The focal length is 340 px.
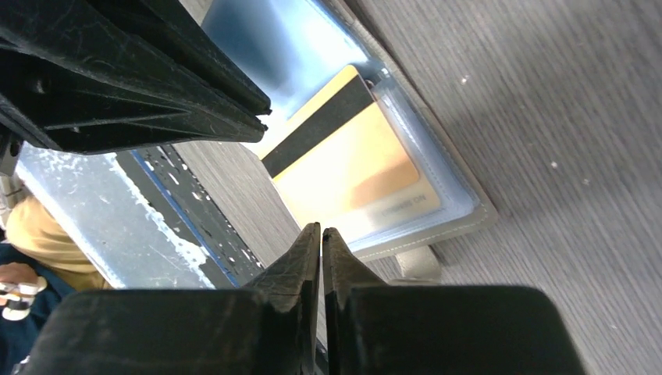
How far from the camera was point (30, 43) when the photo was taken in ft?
0.245

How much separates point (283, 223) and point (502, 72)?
16.3cm

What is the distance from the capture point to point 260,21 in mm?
143

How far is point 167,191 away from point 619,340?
0.328 meters

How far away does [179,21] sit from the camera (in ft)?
0.371

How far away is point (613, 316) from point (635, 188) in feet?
0.200

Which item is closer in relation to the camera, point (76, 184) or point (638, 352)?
point (638, 352)

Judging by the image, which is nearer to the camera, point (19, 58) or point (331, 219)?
point (19, 58)

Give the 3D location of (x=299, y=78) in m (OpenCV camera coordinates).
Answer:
(-0.012, -0.050, 0.149)

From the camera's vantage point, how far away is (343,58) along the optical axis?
135 millimetres

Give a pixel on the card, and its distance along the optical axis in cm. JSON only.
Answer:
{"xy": [344, 173], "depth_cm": 15.8}

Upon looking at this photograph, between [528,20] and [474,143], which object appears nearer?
[528,20]

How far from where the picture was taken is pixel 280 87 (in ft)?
0.516

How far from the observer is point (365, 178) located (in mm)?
152

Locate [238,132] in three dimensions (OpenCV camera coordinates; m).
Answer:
(-0.039, -0.026, 0.147)

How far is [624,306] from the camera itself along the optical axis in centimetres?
13.4

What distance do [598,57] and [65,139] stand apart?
18.4 centimetres

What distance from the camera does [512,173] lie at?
13.2cm
